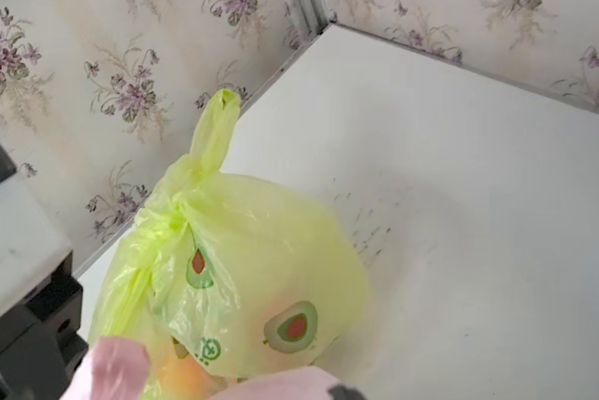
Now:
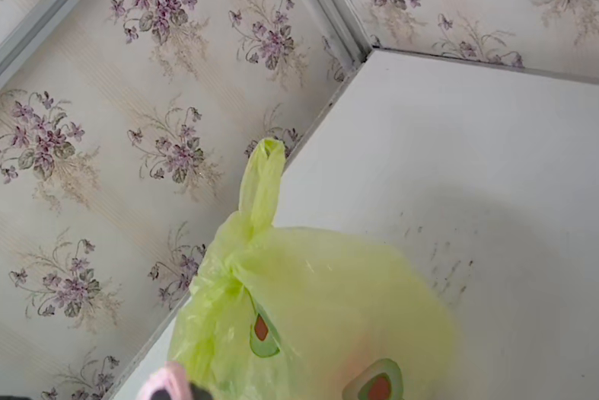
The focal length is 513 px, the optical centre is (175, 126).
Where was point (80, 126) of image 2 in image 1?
[37, 49]
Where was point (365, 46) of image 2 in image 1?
[323, 19]
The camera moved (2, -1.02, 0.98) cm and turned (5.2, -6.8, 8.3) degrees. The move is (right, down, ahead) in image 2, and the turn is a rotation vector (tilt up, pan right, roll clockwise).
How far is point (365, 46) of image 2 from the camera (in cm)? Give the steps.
Same point in image 1: (323, 19)
Lens distortion: small, but non-square pixels can throw off triangulation
Estimated depth ≈ 82.7 cm
